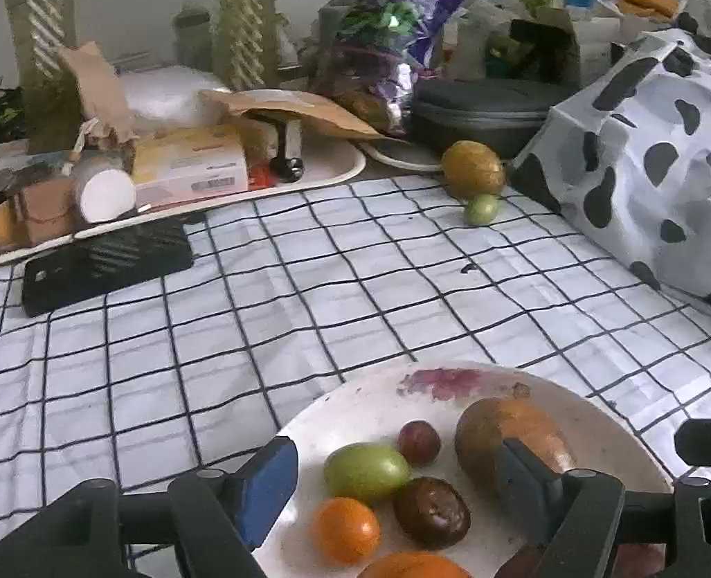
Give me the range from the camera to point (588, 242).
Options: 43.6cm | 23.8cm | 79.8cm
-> 43.6cm
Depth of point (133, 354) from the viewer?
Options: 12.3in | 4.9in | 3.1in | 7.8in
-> 12.3in
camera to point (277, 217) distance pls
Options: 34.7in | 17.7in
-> 17.7in
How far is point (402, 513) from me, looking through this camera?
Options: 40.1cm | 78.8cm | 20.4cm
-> 20.4cm
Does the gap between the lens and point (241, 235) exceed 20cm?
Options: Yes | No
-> Yes
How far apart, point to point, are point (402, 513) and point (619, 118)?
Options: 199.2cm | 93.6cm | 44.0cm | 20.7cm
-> 44.0cm
